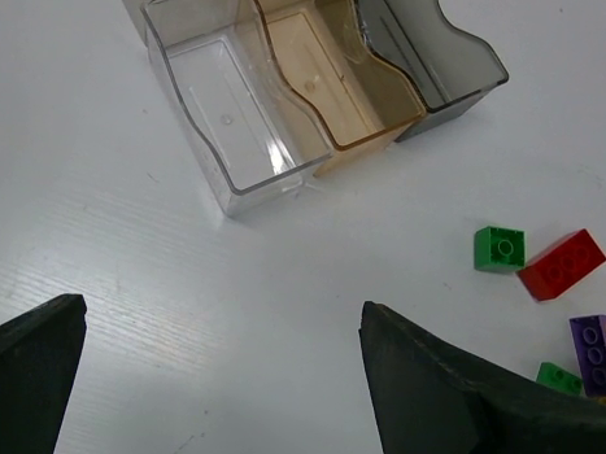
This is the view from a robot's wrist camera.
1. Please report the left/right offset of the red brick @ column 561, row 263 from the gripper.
right by 263 mm
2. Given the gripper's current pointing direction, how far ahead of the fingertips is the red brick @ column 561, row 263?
173 mm
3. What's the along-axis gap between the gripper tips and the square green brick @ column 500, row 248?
186 mm
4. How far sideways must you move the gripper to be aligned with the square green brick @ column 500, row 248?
right by 217 mm
